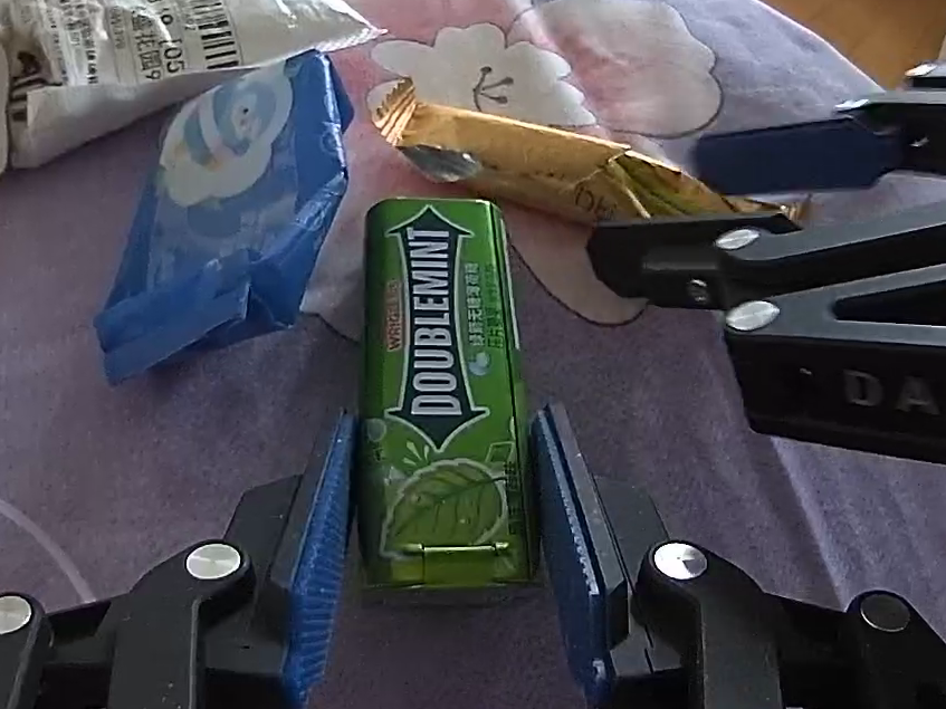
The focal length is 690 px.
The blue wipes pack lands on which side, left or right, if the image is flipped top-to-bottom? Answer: left
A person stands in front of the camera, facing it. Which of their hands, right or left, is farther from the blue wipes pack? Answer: left
